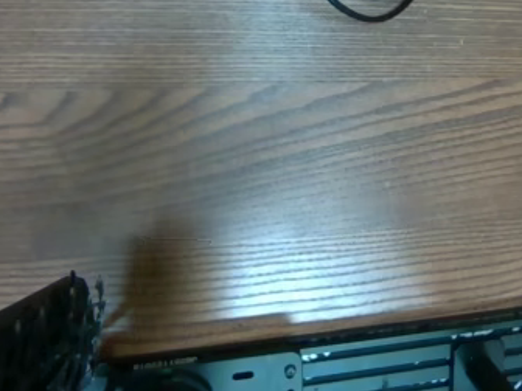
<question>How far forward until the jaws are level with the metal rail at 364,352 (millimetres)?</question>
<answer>213</answer>
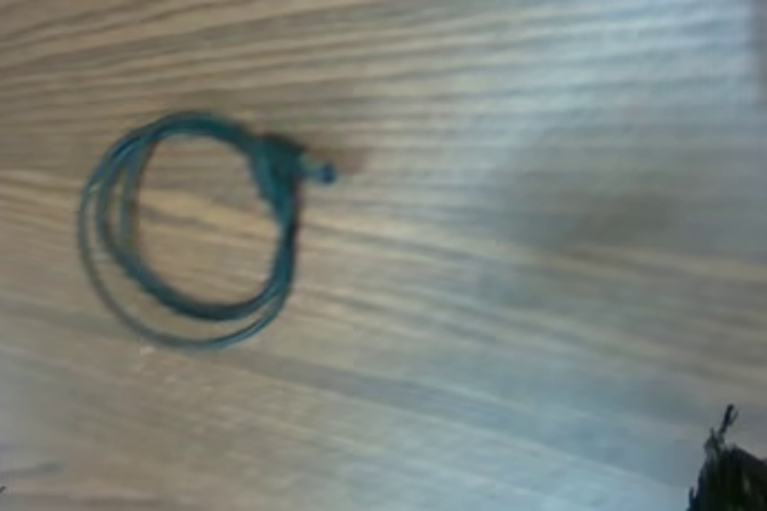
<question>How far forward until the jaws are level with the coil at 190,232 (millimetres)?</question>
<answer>244</answer>
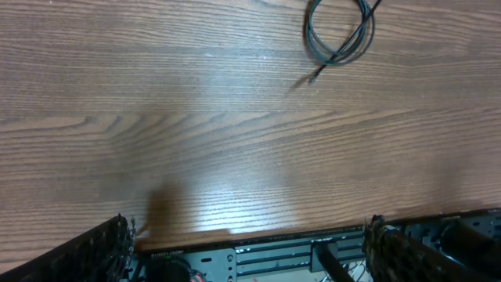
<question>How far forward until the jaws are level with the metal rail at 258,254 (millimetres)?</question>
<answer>212</answer>
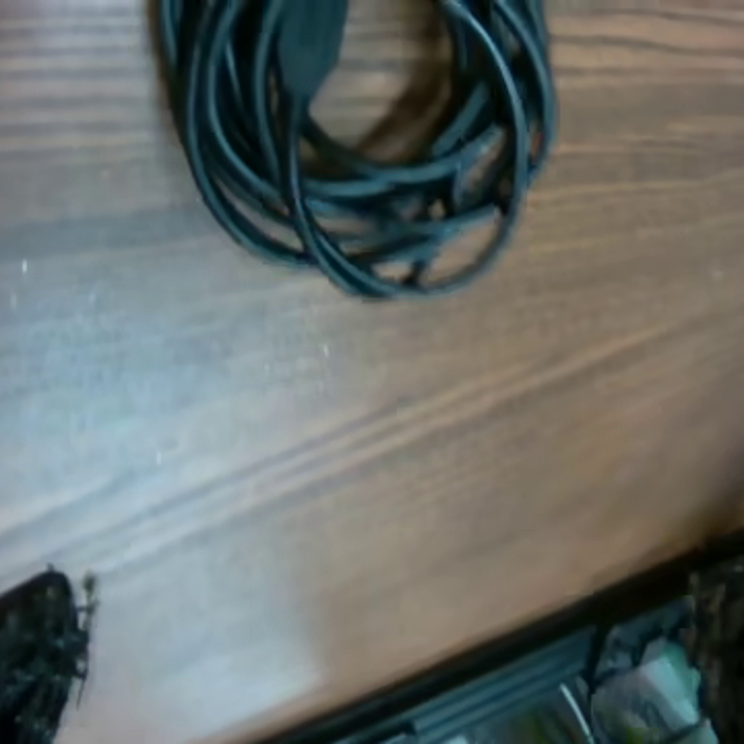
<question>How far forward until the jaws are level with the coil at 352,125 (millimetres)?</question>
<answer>139</answer>
